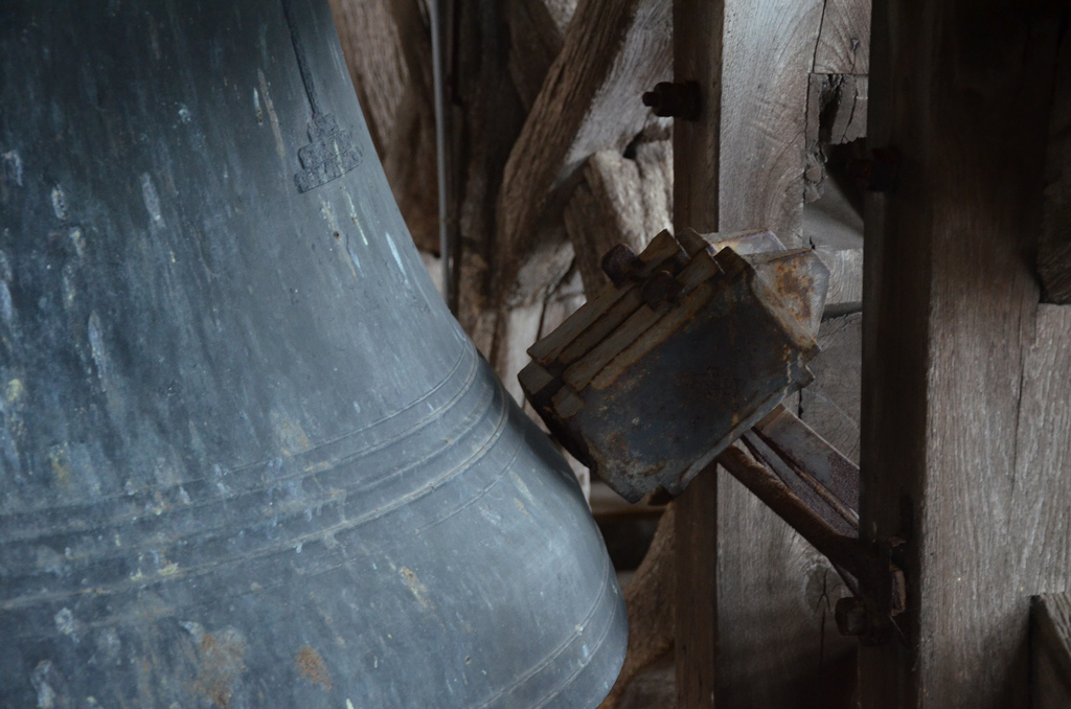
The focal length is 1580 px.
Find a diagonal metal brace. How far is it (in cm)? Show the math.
Position in the image: (822, 516)
Endpoints: (758, 421), (893, 629)
Size in pixels = sqrt((893 - 758)^2 + (629 - 421)^2) = 248 px
Actual size: about 30.0 cm
Depth = focal length * actual size / size in pixels = 1580 * 30.0 / 248 = 191.1 cm
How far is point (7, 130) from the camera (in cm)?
145.4
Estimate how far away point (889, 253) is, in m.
1.722
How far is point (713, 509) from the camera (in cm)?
208.9
